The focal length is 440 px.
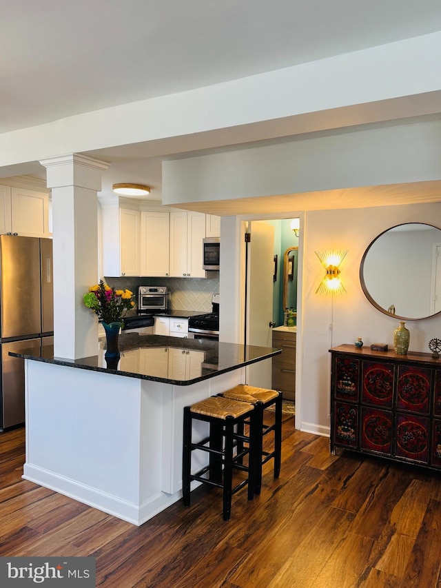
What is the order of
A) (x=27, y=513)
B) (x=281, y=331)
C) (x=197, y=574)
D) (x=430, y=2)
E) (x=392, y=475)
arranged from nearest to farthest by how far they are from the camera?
(x=430, y=2)
(x=197, y=574)
(x=27, y=513)
(x=392, y=475)
(x=281, y=331)

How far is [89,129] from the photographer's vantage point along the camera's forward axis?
2.79 meters

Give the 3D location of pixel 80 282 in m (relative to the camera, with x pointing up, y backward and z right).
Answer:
(0.08, -2.99, -0.95)

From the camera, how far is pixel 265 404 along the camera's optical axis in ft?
9.85

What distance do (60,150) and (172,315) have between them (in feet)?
10.8

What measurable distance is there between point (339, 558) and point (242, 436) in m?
0.90

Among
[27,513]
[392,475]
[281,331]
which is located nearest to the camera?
[27,513]

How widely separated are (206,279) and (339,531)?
4.12 m

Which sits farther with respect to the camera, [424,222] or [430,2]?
[424,222]

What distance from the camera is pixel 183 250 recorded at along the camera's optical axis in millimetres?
6074

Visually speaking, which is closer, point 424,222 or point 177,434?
point 177,434

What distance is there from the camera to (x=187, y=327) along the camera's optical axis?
5742 millimetres

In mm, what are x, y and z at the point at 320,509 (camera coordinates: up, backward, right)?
(-1375, -2818, 637)

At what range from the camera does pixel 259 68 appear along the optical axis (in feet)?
6.98

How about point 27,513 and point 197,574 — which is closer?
point 197,574

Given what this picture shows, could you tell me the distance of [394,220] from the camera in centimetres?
367

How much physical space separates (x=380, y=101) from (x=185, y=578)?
2390 mm

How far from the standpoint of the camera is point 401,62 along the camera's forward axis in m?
1.85

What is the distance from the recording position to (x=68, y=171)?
2959 mm

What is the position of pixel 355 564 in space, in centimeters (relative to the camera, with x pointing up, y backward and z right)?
(-139, -227, 69)

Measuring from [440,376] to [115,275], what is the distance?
408cm

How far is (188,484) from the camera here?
279 centimetres

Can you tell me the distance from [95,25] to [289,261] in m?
4.10
